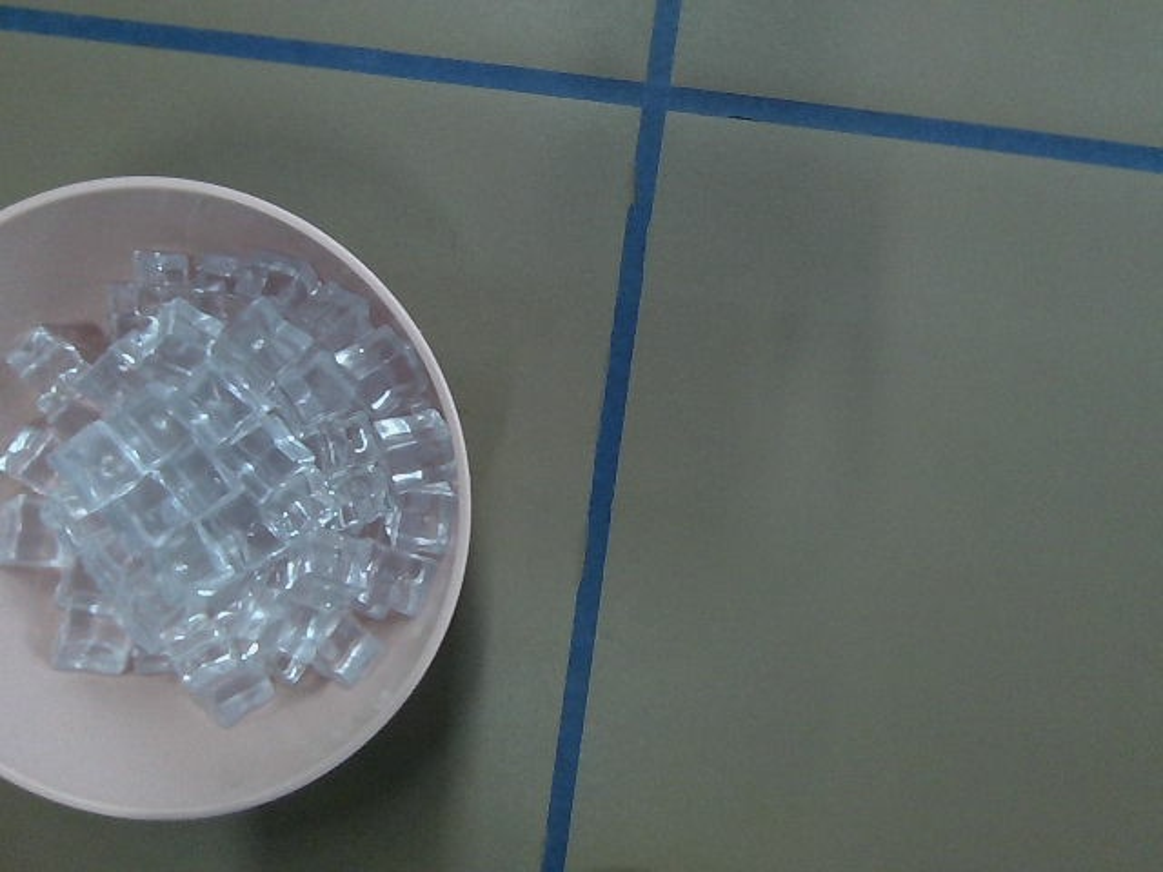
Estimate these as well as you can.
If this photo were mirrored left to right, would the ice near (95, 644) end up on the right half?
yes
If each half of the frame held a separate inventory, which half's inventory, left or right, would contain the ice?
left
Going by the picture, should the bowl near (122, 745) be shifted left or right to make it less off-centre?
right
